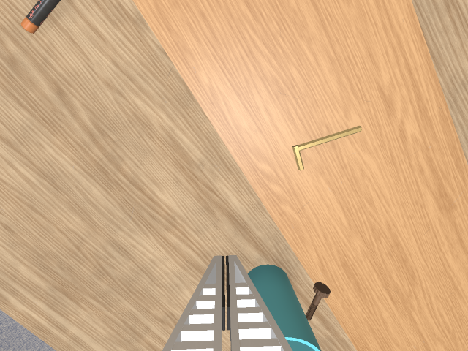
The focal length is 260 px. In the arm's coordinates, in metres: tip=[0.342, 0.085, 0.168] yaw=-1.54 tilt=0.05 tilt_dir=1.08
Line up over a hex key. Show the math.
Hex key: at (319, 142)
Spot straight below the gripper: (230, 167)
Gap right in the image: about 0.089 m
Gap up in the image: about 0.028 m
Image right, in the arm's axes = (cos(yaw), sin(yaw)) = (cos(-1.54), sin(-1.54)) = (0.031, -1.000)
Image up, in the arm's axes = (-sin(yaw), cos(yaw)) = (1.000, 0.031)
Move = gap right * image right + gap up * image up = 0.089 * (0.031, -1.000) + 0.028 * (1.000, 0.031) = (0.031, -0.088) m
New position = tip + move = (0.342, 0.085) + (0.031, -0.088) = (0.373, -0.003) m
Length of the move = sqrt(0.031^2 + (-0.088)^2) = 0.093 m
Lined up already (within 0.02 m)? 0.093 >= 0.02, so no
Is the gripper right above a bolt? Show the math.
Bolt: at (320, 292)
Spot straight below the gripper: (230, 167)
Gap right in the image: about 0.105 m
Gap up in the image: about -0.145 m
Image right, in the arm's axes = (cos(yaw), sin(yaw)) = (cos(-1.54), sin(-1.54)) = (0.031, -1.000)
Image up, in the arm's axes = (-sin(yaw), cos(yaw)) = (1.000, 0.031)
Move = gap right * image right + gap up * image up = 0.105 * (0.031, -1.000) + (-0.145) * (1.000, 0.031) = (-0.142, -0.109) m
New position = tip + move = (0.342, 0.085) + (-0.142, -0.109) = (0.200, -0.024) m
Length of the move = sqrt((-0.142)^2 + (-0.109)^2) = 0.179 m
Lined up (within 0.02 m)? 0.179 >= 0.02, so no
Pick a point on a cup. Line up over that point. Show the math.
Cup: at (284, 306)
Spot straight below the gripper: (230, 167)
Gap right in the image: about 0.051 m
Gap up in the image: about -0.114 m
Image right, in the arm's axes = (cos(yaw), sin(yaw)) = (cos(-1.54), sin(-1.54)) = (0.031, -1.000)
Image up, in the arm's axes = (-sin(yaw), cos(yaw)) = (1.000, 0.031)
Move = gap right * image right + gap up * image up = 0.051 * (0.031, -1.000) + (-0.114) * (1.000, 0.031) = (-0.112, -0.055) m
New position = tip + move = (0.342, 0.085) + (-0.112, -0.055) = (0.230, 0.030) m
Length of the move = sqrt((-0.112)^2 + (-0.055)^2) = 0.125 m
Lined up already (within 0.02 m)? 0.125 >= 0.02, so no
